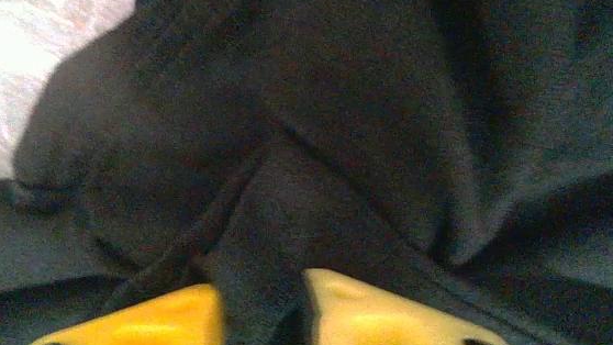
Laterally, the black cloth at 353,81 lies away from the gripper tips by 2.0 cm right.
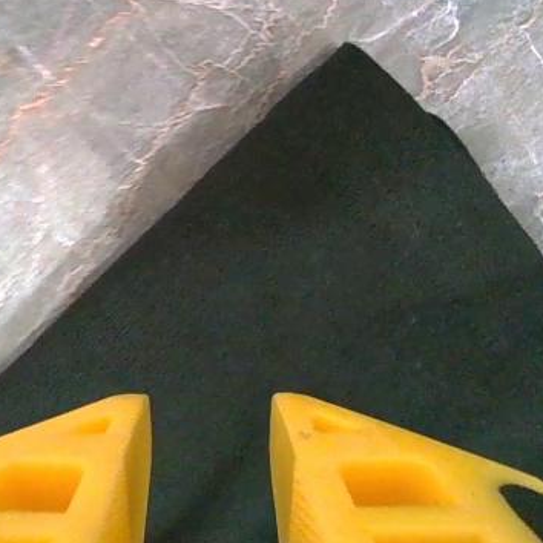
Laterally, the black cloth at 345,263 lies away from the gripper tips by 3.0 cm right.
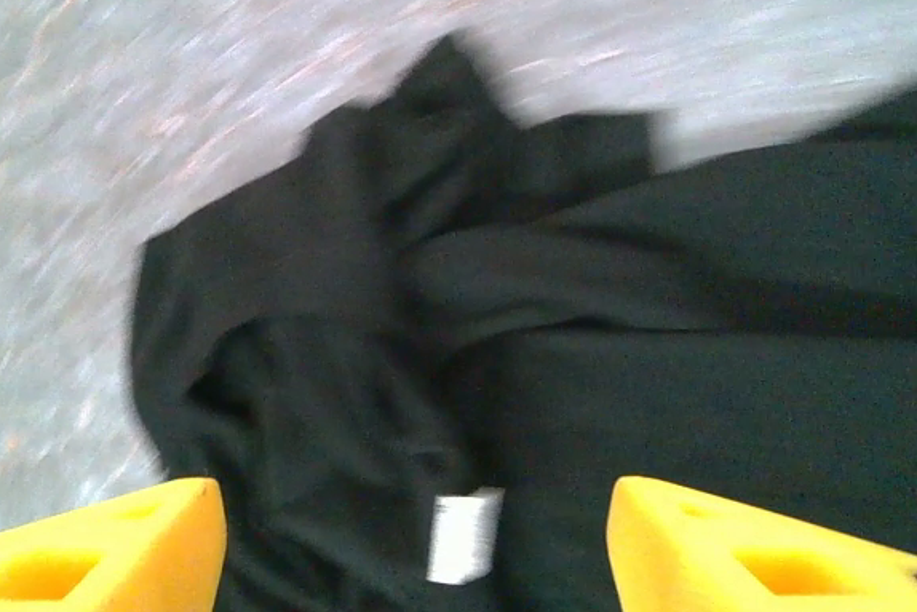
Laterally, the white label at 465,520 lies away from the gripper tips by 1.8 cm right.
